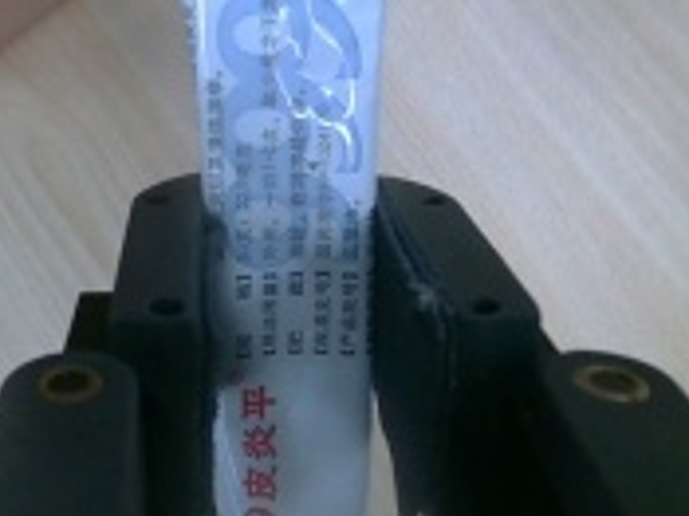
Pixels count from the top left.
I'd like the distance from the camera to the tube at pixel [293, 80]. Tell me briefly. Seen from the camera, the tube at pixel [293, 80] lies at a depth of 3 inches.
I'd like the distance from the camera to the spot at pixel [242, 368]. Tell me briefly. Seen from the camera, the spot at pixel [242, 368] lies at a depth of 4 inches.
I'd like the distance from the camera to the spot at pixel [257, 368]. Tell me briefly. Seen from the camera, the spot at pixel [257, 368] lies at a depth of 4 inches.
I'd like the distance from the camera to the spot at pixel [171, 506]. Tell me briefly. Seen from the camera, the spot at pixel [171, 506] lies at a depth of 3 inches.
